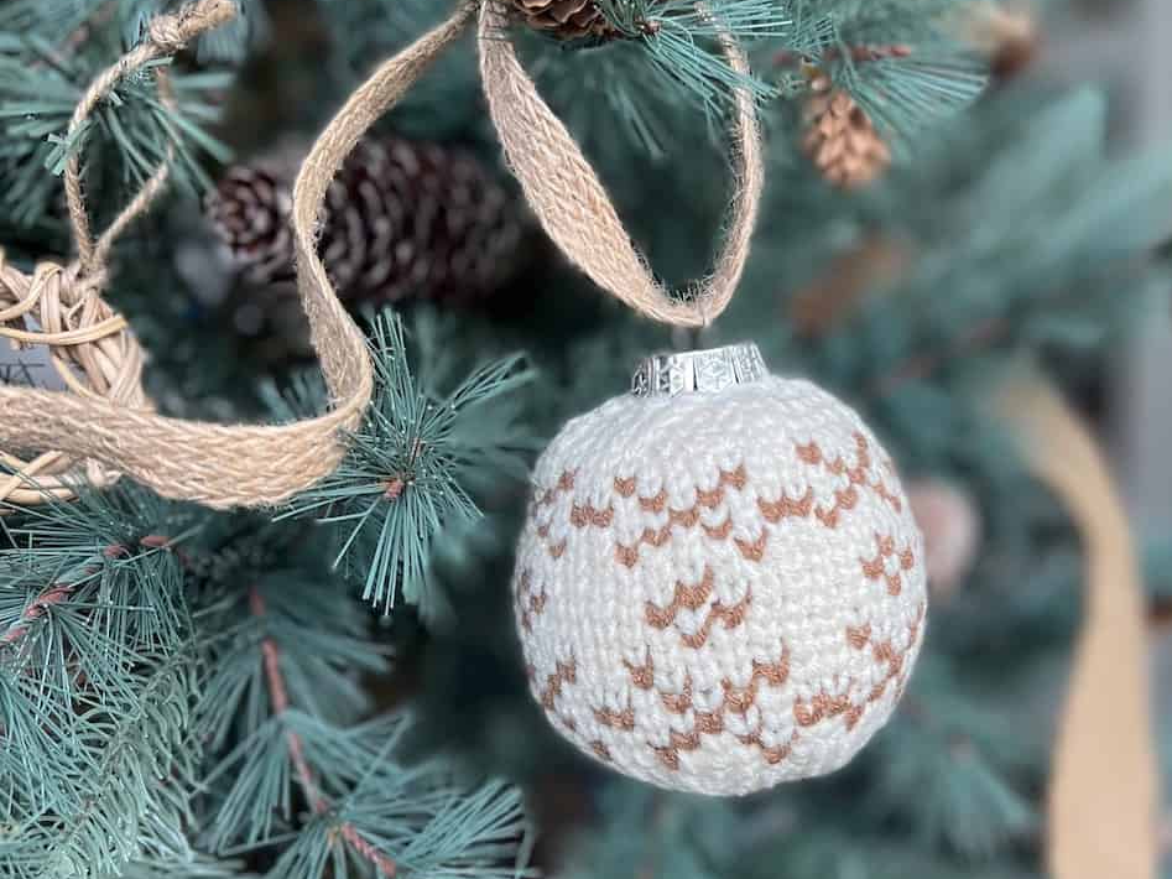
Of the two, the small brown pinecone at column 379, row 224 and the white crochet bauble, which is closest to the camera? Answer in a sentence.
Of the small brown pinecone at column 379, row 224 and the white crochet bauble, the one in front from the camera's view is the white crochet bauble.
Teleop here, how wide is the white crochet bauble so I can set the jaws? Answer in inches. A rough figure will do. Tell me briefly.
For the white crochet bauble, the width is 3 inches.
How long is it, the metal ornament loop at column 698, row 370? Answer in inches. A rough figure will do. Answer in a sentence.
The actual length of the metal ornament loop at column 698, row 370 is close to 1 inch.
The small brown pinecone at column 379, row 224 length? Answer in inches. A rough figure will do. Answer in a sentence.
The physical length of the small brown pinecone at column 379, row 224 comes to roughly 3 inches.
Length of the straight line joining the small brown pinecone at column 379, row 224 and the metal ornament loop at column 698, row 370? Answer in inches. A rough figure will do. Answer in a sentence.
The 3D distance between the small brown pinecone at column 379, row 224 and the metal ornament loop at column 698, row 370 comes to 3 inches.
